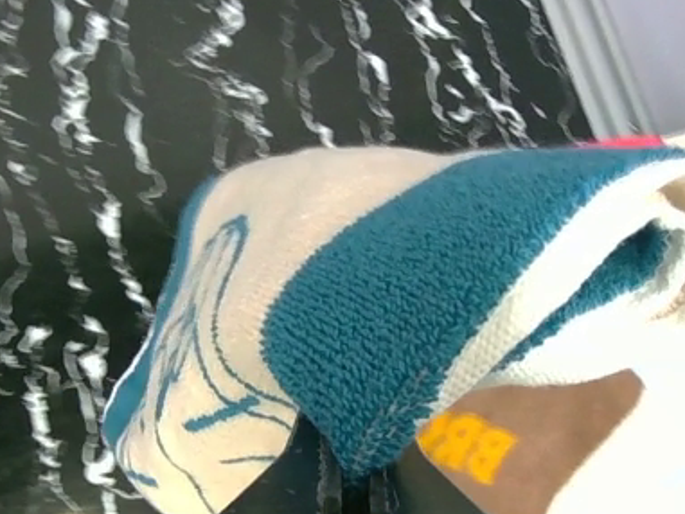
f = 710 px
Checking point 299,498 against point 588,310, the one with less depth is point 299,498.
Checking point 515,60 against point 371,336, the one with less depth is point 371,336.
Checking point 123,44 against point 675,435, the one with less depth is point 675,435.
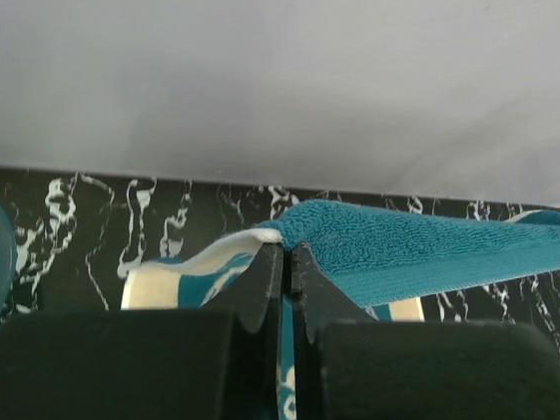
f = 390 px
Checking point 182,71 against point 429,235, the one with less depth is point 429,235.
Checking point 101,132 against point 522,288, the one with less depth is point 101,132.
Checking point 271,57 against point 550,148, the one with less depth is point 271,57.
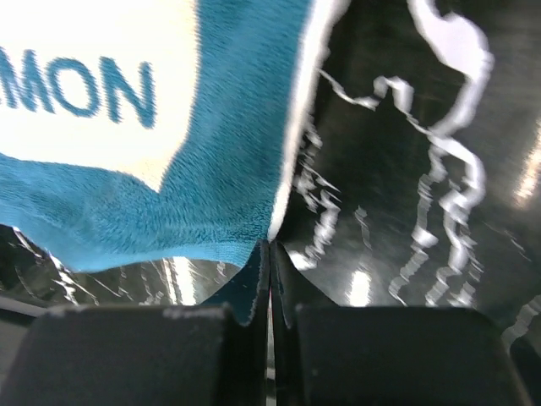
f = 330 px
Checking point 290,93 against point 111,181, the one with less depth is point 290,93.
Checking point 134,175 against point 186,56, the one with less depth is point 186,56.
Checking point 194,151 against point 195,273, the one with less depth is point 194,151.
